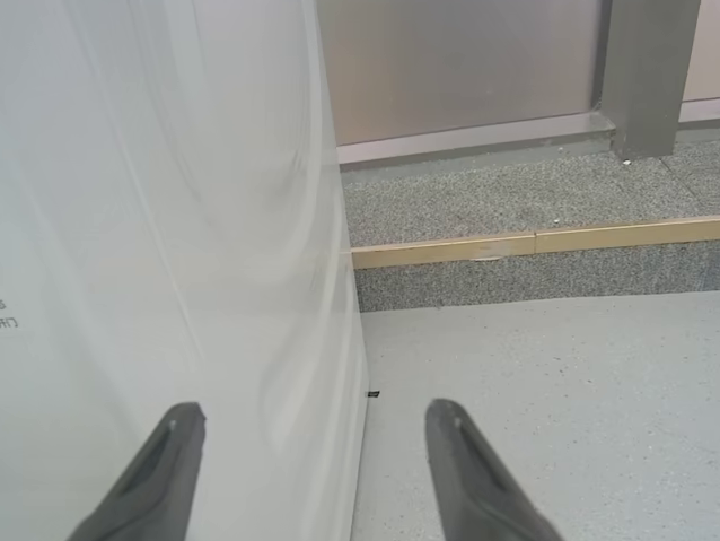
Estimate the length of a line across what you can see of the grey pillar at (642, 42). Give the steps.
Physical size ≈ 13.5 cm
Edge pixels: (607, 39), (690, 47)
Size in the image = √((690 - 607)² + (47 - 39)²) = 83 px
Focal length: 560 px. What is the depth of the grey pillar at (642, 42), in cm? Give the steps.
Distance = focal length × physical size / size in the image = 560 × 13.5 / 83 = 91.1 cm
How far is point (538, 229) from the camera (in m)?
0.83
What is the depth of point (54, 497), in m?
0.22
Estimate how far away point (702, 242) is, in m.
0.79
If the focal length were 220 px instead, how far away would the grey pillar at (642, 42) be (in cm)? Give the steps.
Distance = focal length × physical size / size in the image = 220 × 13.5 / 83 = 35.8 cm
